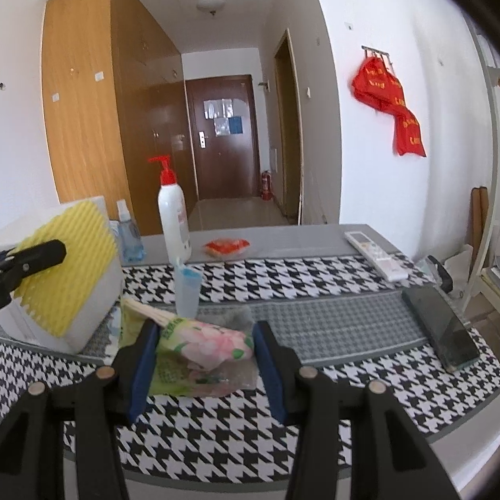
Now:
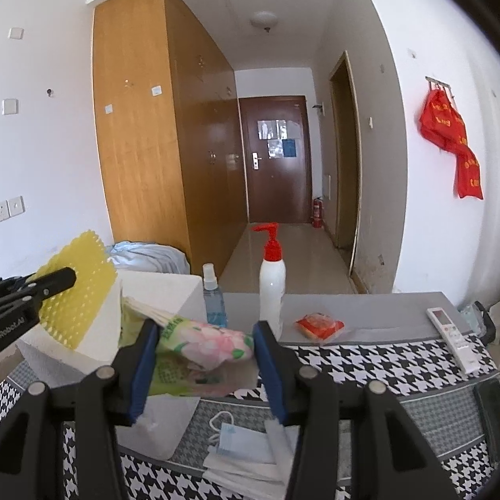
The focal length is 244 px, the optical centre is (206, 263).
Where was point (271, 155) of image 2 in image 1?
[218, 133]
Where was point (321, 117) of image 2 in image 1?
[267, 93]
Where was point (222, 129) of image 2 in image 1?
[167, 110]
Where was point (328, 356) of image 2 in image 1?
[232, 268]
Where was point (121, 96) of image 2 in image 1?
[67, 84]
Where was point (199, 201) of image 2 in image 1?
[142, 176]
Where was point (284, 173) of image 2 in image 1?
[232, 150]
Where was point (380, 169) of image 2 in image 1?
[318, 134]
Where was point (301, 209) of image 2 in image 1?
[250, 184]
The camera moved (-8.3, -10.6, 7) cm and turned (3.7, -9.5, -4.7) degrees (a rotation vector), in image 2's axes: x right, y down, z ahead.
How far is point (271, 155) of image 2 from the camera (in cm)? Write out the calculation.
In image 1: (218, 133)
Lens distortion: too large to triangulate
Estimated depth ≈ 334.1 cm
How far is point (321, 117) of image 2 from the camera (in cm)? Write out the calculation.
In image 1: (267, 93)
Lens distortion: too large to triangulate
Estimated depth ≈ 261.4 cm
